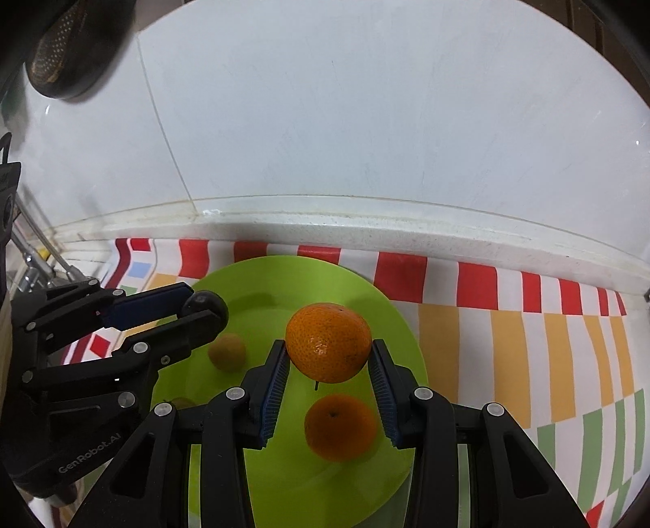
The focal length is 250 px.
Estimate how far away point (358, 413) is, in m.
0.12
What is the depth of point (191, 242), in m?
0.23
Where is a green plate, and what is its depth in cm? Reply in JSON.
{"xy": [296, 490], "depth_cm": 11.3}
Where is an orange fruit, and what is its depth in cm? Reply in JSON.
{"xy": [328, 340], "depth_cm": 10.1}
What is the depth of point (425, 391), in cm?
7.6
